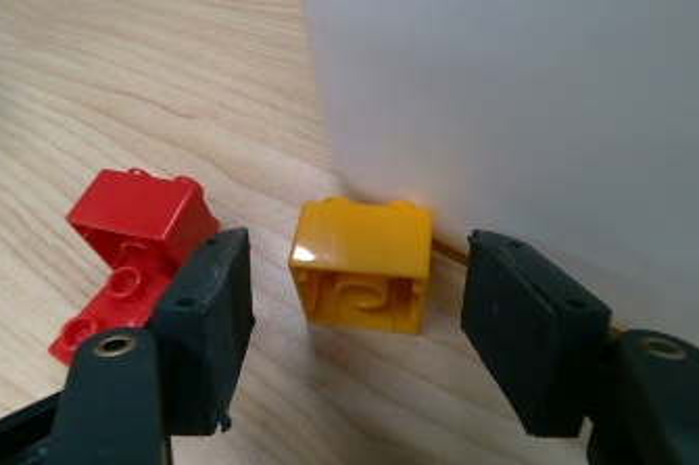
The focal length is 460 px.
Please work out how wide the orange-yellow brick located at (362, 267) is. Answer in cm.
2.7 centimeters
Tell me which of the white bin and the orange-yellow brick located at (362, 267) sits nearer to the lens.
the white bin
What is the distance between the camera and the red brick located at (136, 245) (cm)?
12.3 centimeters
